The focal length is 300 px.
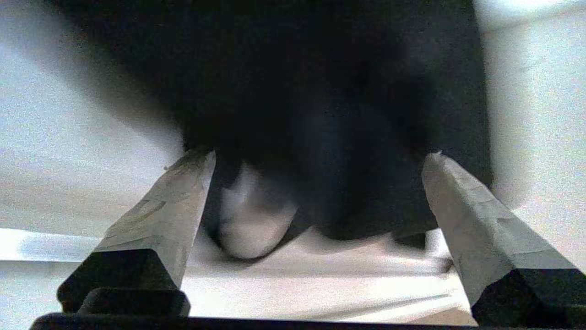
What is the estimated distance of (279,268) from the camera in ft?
0.60

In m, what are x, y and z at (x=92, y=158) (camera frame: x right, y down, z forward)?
(-0.077, -0.004, 0.112)

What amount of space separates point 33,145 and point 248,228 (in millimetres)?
97

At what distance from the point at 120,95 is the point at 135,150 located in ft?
0.07

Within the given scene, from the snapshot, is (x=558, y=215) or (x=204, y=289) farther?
(x=558, y=215)

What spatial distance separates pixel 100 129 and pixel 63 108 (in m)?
0.01

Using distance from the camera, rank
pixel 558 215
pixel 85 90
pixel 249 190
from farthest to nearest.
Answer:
pixel 558 215 → pixel 249 190 → pixel 85 90

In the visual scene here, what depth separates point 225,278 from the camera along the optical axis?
0.16 meters

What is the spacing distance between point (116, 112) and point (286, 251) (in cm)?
11.6

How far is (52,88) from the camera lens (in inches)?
3.77

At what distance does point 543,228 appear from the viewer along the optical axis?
463 mm

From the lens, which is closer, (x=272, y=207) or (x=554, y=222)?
(x=272, y=207)

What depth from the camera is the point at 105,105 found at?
4.12 inches

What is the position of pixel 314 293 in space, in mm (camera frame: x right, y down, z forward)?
(18, 106, 252)

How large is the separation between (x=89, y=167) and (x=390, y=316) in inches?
14.68

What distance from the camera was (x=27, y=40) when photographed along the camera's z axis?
0.298 feet

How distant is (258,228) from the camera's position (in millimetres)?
155

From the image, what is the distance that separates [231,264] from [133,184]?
0.224 ft

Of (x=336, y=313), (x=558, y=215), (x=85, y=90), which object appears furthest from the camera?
(x=558, y=215)

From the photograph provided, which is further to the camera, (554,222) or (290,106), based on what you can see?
(554,222)

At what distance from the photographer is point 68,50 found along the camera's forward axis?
0.10 m

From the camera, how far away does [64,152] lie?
113mm

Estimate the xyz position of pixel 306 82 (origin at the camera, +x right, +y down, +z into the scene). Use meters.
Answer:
(0.006, -0.038, 0.131)
